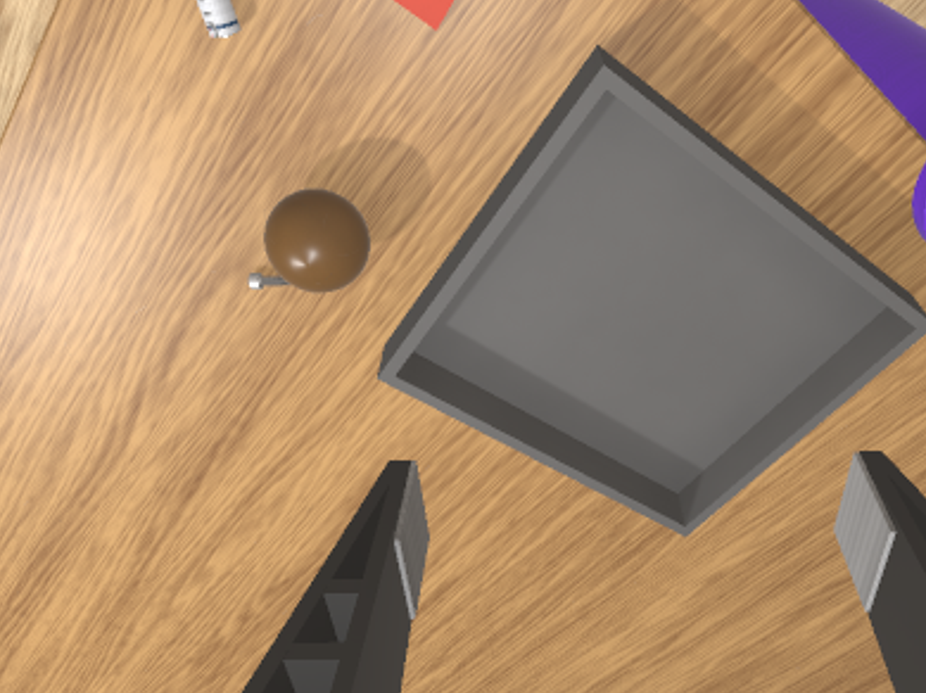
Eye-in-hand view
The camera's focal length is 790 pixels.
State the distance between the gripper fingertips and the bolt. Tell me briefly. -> The bolt is 383 millimetres away.
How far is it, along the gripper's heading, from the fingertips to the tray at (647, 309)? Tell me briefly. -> Close to 326 millimetres.
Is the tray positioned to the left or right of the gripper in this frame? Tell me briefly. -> Right!
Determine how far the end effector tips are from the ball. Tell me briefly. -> Estimated at 311 millimetres.
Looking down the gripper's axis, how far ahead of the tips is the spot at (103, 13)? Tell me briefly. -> About 314 millimetres, forward only.
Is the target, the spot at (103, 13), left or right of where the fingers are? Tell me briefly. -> It's left for the spot at (103, 13).
